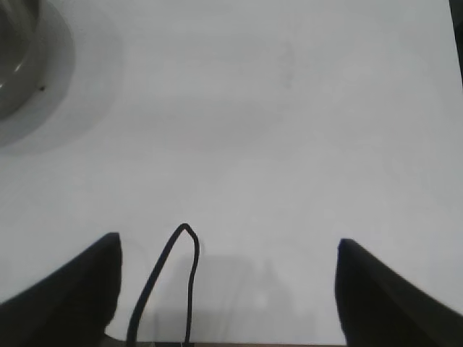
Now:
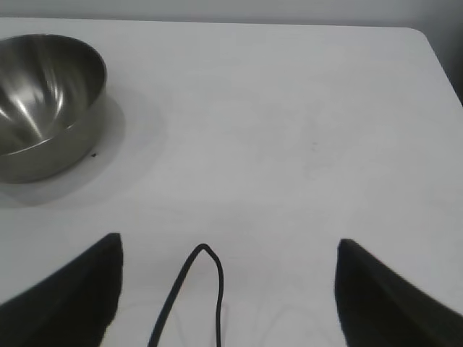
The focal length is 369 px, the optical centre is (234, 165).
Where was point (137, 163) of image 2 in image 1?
[92, 101]
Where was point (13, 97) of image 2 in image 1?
out of view
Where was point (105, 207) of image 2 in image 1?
[66, 154]
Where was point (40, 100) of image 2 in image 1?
out of view
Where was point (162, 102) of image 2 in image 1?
[113, 14]
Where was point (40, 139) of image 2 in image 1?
out of view
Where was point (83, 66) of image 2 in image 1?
out of view
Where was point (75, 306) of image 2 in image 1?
on the gripper
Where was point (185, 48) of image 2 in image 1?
out of view
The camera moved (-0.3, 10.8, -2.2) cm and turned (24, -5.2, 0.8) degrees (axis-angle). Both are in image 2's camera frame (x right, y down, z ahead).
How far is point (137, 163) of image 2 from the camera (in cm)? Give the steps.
Same point in image 1: (92, 101)
Lens distortion: small
Without the rotation = (92, 101) rotated by (-24, 5.2, -0.8) degrees = (128, 260)
Disparity in y = 260 - 163 = 97 px
Pixels from centre = 260 - 165 = 95 px
Depth = (focal length * move down - pixels from centre * move ahead) / disparity = (369 * 10.8 - 95 * (-2.2)) / 97 = (3985.2 - (-209)) / 97 = 4194.2 / 97 = 43.2 cm
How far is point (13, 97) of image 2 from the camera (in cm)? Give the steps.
Same point in image 1: out of view, so can't triangulate
Depth ≈ 47.3 cm
